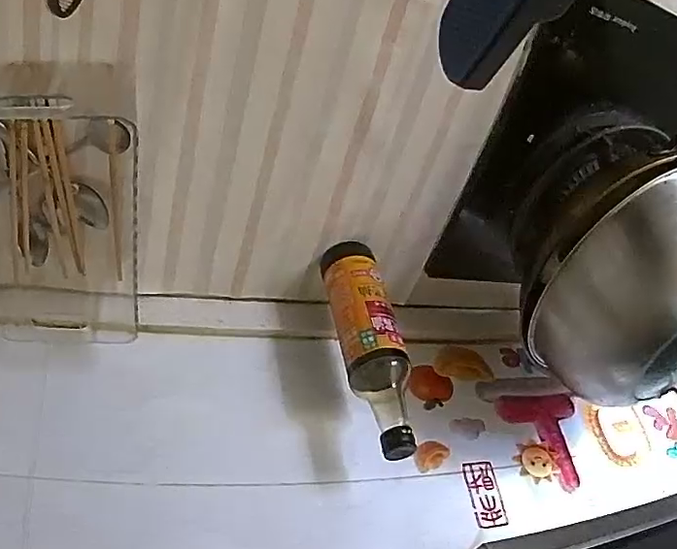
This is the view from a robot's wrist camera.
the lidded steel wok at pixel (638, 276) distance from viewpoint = 18.9 inches
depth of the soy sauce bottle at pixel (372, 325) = 22.1 inches
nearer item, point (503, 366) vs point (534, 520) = point (534, 520)
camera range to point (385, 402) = 21.1 inches
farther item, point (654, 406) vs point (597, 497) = point (654, 406)
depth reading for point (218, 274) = 24.9 inches
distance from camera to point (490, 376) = 28.4 inches
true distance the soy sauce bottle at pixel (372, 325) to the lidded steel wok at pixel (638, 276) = 10.0 inches
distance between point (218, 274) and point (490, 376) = 14.1 inches
